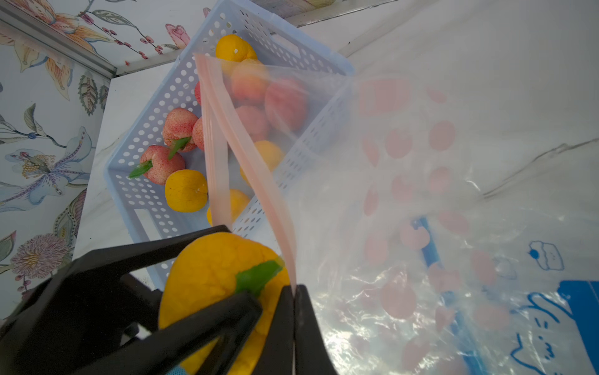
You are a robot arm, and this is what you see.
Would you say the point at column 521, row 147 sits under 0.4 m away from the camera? yep
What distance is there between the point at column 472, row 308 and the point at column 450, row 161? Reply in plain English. From the point at column 472, row 308 to the point at column 450, row 161 it is 0.146 m.
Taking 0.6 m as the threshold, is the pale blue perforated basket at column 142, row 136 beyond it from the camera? nope
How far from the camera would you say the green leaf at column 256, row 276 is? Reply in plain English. Looking through the camera, the green leaf at column 256, row 276 is about 0.091 m away.
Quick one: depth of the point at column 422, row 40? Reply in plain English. The range from the camera to the point at column 422, row 40 is 0.278 m.
